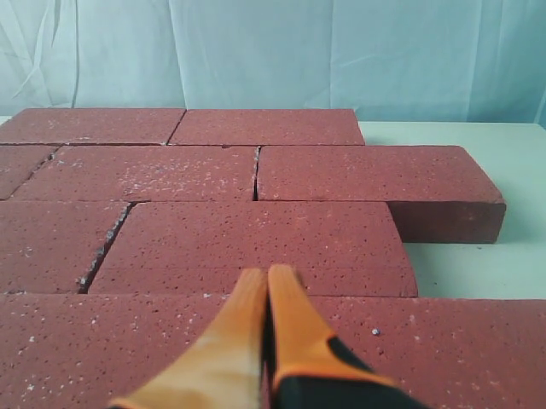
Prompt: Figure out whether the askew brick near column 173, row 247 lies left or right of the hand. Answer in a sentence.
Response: To bring the tool in line with the askew brick near column 173, row 247, nudge it left.

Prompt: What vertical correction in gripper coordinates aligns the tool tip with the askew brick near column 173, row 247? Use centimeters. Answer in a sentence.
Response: The TCP, moving up or down in the end effector's frame to center on the askew brick near column 173, row 247, needs to go 9.4 centimeters down.

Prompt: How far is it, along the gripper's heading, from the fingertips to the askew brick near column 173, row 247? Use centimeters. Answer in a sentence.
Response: In the gripper's forward direction, the gap from the tips to the askew brick near column 173, row 247 measures 20.2 centimeters.

